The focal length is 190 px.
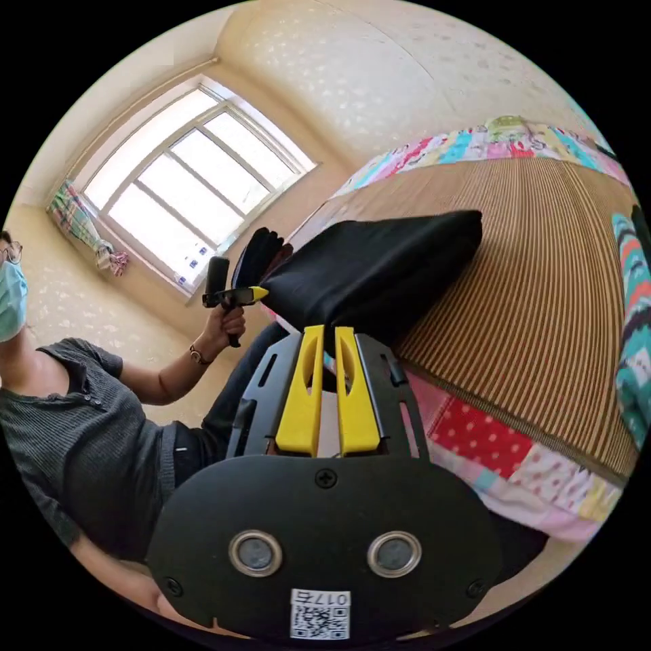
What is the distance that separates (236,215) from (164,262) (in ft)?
2.503

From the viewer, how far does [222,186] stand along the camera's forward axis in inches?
49.55

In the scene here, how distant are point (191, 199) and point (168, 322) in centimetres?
110.7

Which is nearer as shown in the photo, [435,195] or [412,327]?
[412,327]

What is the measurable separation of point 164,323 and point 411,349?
1807mm

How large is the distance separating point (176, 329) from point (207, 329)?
1.415 metres

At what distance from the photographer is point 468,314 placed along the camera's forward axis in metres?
0.187

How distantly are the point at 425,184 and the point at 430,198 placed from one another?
0.126 m

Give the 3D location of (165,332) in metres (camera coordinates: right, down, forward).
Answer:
(-1.264, 0.000, 1.191)

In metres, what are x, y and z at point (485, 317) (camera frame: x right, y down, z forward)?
(0.181, -0.017, 0.171)

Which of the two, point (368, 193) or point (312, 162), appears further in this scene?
point (312, 162)

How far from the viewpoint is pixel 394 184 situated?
1.953ft

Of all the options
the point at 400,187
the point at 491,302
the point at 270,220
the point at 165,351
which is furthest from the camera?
the point at 270,220

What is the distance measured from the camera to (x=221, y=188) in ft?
4.140

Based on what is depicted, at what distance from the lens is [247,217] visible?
143.6 centimetres

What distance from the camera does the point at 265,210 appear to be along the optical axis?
1.369m

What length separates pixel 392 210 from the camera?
0.479 m

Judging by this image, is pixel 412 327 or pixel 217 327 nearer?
pixel 412 327

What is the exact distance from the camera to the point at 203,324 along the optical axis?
4.807ft

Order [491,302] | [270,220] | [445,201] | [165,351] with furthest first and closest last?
1. [270,220]
2. [165,351]
3. [445,201]
4. [491,302]

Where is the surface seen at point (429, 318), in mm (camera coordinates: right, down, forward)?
(132, -18, 220)

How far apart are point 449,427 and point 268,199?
1921 millimetres

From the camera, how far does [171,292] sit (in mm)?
1262
